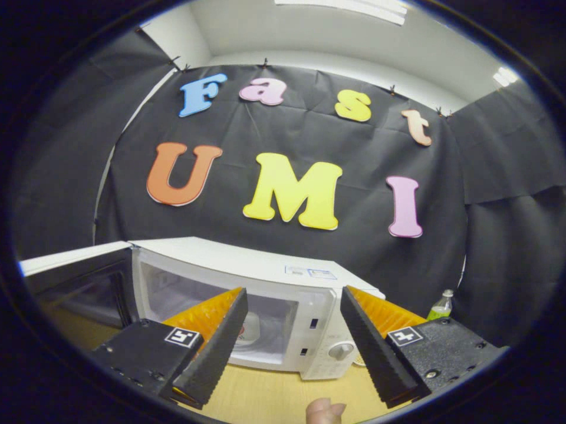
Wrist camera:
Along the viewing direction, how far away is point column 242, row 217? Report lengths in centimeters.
67.9 centimeters
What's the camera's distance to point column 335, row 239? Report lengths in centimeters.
67.1 centimeters
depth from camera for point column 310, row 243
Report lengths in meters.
0.670 meters
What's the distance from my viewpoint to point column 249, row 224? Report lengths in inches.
26.6 inches
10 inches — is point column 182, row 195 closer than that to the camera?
no
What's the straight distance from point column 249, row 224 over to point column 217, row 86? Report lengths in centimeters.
86.0 centimeters
